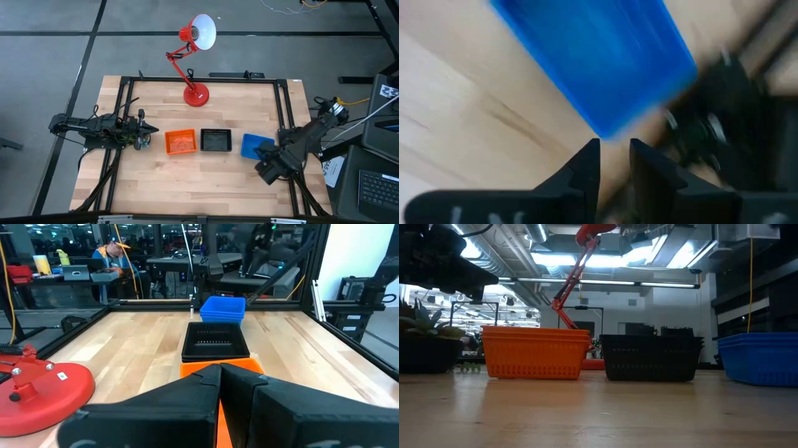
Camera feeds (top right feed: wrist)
Q1. is the blue basket seen at column 598, row 62 on the gripper's right side
(yes/no)
A1. No

Q2. From the camera, how far is the blue basket seen at column 598, row 62 (mm)? Just the number.
A2. 237

Q3. In the tool frame, where vertically is the blue basket seen at column 598, row 62 compared with the gripper's line of pointing (mm)?
A3. 28 up

